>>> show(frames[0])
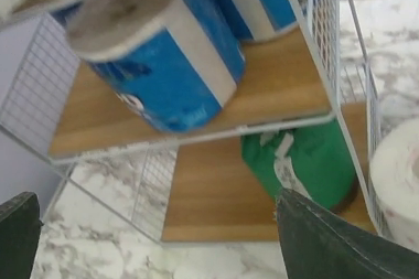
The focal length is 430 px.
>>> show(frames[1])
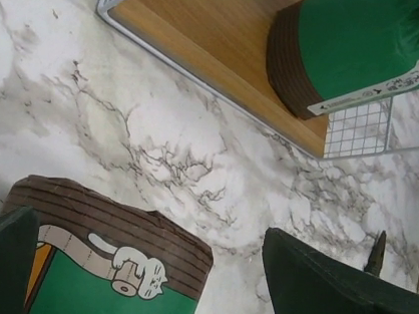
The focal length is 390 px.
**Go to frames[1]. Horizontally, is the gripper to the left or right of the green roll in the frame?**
Left.

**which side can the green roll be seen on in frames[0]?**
Right.

